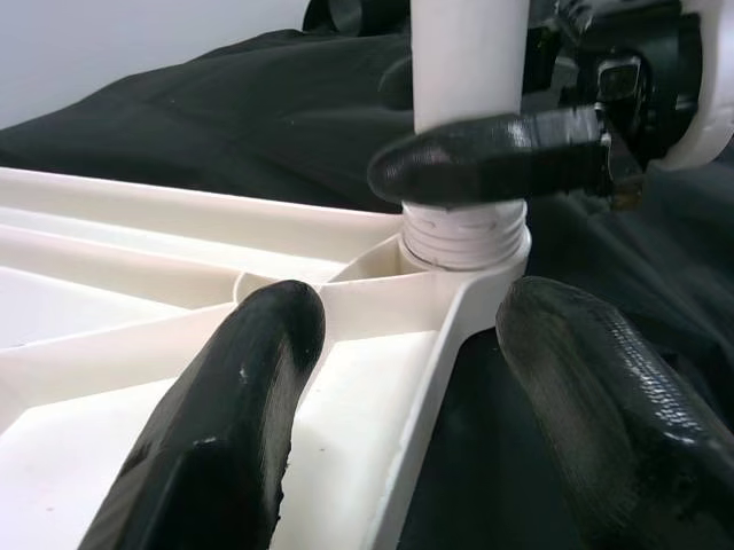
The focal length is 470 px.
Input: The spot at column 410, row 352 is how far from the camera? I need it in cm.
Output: 18.1 centimetres
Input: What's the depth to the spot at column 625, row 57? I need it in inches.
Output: 5.5 inches
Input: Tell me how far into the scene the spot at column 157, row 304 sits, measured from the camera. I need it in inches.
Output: 8.5 inches
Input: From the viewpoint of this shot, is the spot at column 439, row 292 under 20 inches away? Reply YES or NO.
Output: YES
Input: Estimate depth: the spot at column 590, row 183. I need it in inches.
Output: 5.5 inches
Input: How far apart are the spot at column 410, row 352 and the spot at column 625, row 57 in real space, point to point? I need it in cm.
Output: 12.0 centimetres
